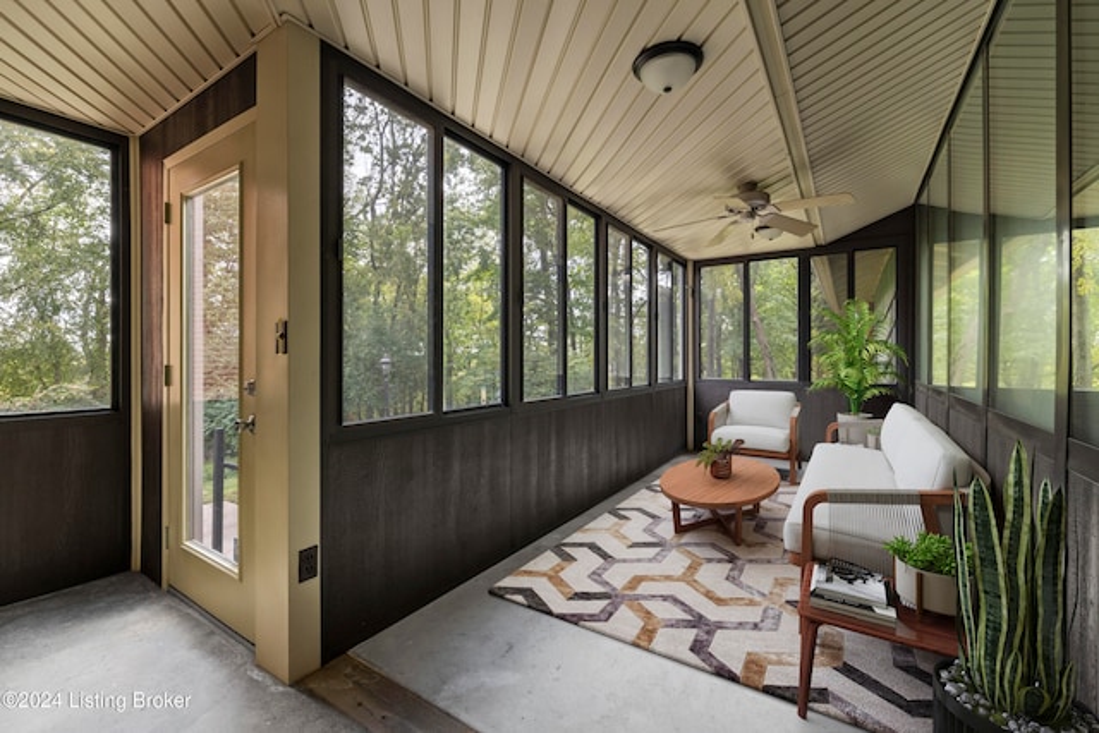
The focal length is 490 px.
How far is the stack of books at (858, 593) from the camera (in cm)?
170.7
